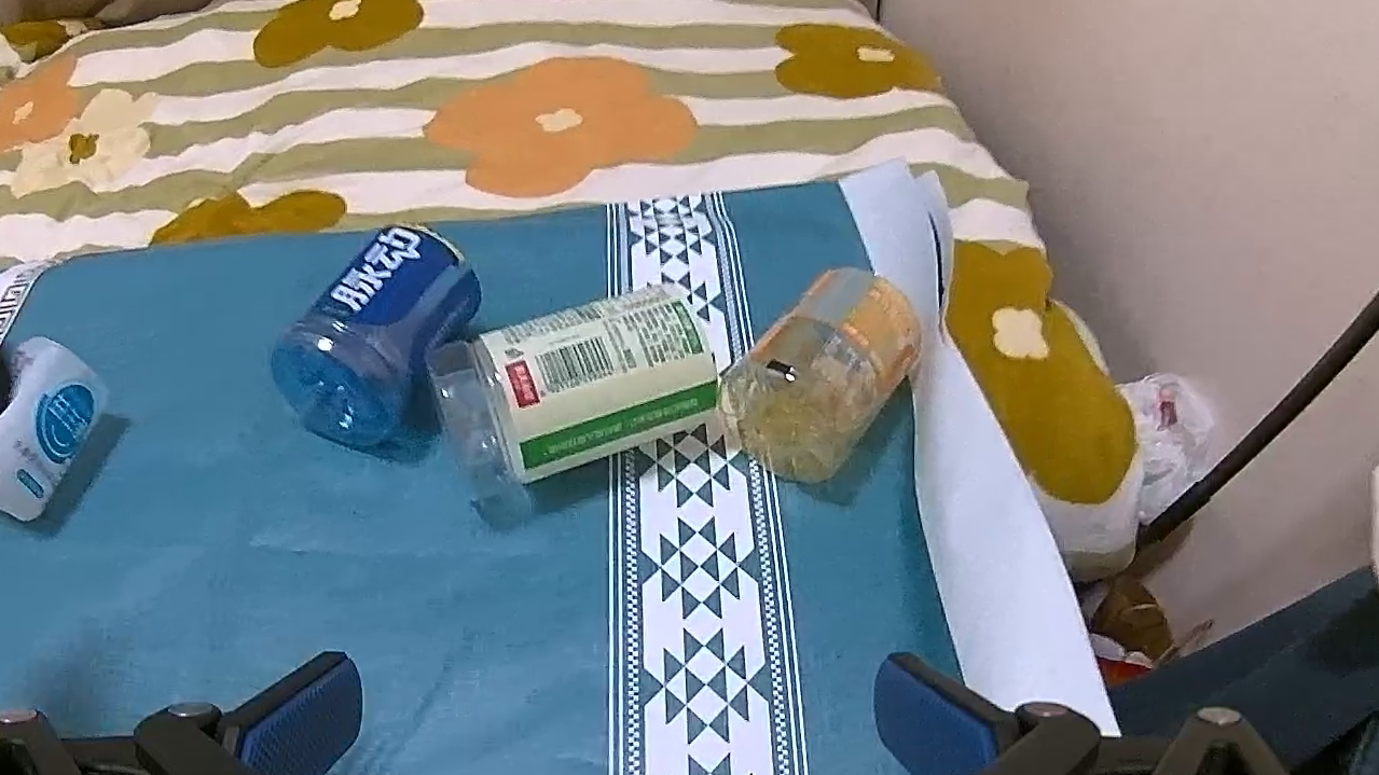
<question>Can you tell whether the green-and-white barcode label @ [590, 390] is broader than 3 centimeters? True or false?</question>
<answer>True.</answer>
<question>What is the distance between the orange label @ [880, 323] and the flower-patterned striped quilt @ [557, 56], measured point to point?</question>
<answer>It's about 76.5 centimeters.</answer>
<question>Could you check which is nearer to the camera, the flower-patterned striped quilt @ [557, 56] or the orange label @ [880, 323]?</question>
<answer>The closer one is the orange label.</answer>
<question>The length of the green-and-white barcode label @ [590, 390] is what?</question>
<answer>8.3 centimeters end to end.</answer>
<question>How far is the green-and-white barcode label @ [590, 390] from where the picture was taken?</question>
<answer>Somewhere near 30.1 centimeters.</answer>
